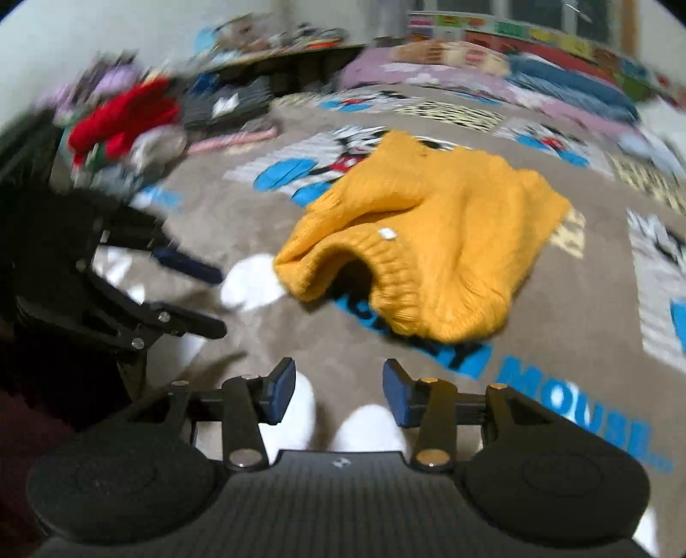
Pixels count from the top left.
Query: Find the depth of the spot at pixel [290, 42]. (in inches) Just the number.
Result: 65.7
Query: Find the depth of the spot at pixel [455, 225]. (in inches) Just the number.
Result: 10.2
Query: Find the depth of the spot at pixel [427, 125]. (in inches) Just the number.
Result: 26.1
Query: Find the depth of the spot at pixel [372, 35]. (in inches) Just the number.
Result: 58.1
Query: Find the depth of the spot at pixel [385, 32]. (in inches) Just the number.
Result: 56.3
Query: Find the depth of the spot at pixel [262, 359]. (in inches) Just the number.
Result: 9.3
